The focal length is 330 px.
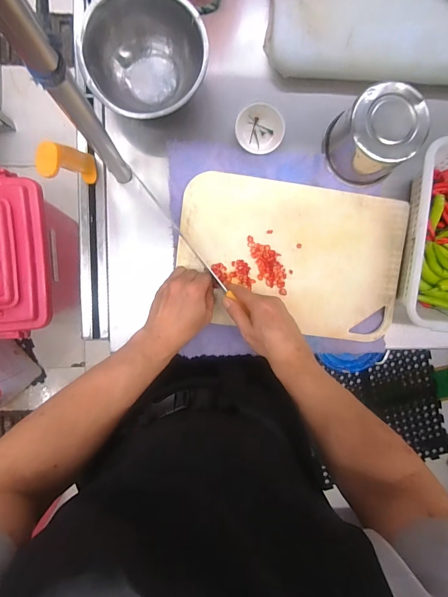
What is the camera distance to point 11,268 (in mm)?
878

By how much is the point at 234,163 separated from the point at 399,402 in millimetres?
1337

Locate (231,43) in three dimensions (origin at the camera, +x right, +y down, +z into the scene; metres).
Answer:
(0.011, -0.384, 0.503)

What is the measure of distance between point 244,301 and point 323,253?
0.521 feet

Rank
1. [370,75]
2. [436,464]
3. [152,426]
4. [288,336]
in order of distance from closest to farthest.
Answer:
1. [152,426]
2. [288,336]
3. [370,75]
4. [436,464]

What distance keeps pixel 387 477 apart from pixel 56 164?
19.43 inches

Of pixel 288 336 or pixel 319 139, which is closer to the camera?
pixel 288 336

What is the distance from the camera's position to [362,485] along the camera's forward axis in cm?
33.8

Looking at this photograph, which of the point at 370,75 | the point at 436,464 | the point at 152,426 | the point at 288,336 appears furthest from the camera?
the point at 436,464

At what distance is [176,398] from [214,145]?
0.370 meters

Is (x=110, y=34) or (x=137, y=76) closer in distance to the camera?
(x=110, y=34)

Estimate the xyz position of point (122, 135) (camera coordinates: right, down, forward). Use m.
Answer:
(-0.159, -0.255, 0.522)

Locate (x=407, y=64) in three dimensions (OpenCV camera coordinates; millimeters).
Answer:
(265, -339, 482)

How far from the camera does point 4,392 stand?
3.517 feet

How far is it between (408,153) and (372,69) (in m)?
0.150

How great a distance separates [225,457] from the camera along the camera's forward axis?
315 millimetres

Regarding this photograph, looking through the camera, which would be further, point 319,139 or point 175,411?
point 319,139

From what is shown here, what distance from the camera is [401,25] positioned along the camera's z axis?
474 mm

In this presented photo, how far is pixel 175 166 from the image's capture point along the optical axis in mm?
513

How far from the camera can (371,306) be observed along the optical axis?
0.530 m

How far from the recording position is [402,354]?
140.4cm

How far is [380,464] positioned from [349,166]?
1.340 feet

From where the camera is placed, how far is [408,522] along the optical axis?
0.281m
